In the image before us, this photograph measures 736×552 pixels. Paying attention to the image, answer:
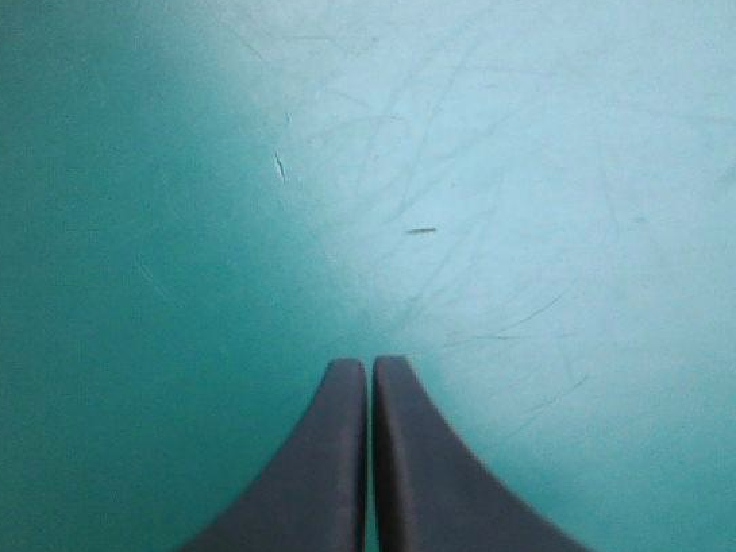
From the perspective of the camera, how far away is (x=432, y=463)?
0.274 ft

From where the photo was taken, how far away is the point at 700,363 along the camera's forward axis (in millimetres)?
205

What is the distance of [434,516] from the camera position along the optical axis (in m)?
0.07

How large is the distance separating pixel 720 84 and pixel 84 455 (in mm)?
229

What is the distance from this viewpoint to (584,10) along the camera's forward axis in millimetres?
219

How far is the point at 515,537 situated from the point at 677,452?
15.7 centimetres

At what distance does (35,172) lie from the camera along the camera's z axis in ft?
0.71

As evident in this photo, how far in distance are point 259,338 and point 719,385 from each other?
139 millimetres

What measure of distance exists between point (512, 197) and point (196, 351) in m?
0.11

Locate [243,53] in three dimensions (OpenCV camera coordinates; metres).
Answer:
(-0.042, -0.075, 0.220)

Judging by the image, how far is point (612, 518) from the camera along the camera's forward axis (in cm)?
20.0

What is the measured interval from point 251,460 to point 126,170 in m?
0.10

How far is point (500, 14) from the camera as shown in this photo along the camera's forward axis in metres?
0.22

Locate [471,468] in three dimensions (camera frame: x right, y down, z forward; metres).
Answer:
(0.013, 0.023, 0.083)

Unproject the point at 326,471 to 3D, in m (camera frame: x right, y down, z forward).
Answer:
(-0.005, 0.023, 0.082)

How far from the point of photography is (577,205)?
21.1cm

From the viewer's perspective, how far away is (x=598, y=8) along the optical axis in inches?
8.62

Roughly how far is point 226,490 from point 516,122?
145 millimetres
